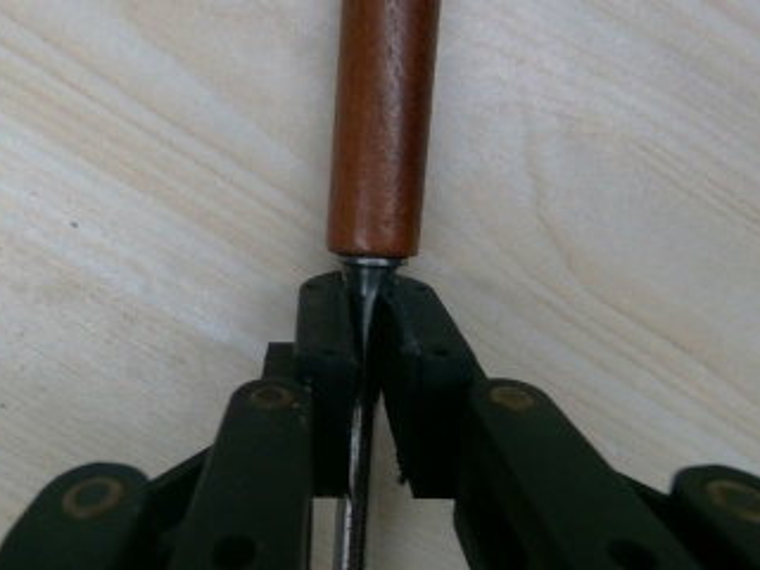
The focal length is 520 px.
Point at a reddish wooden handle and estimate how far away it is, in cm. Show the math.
Pixel: (390, 27)
Edge pixels: (337, 124), (429, 130)
Span in pixels = √((429 - 337)² + (130 - 124)²) = 92 px
Real span ≈ 1.4 cm
Depth = focal length × real span / span in pixels = 520 × 1.4 / 92 = 7.9 cm
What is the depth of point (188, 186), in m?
0.108
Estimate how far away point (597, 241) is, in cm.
11.1
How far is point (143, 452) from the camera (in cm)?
11.6
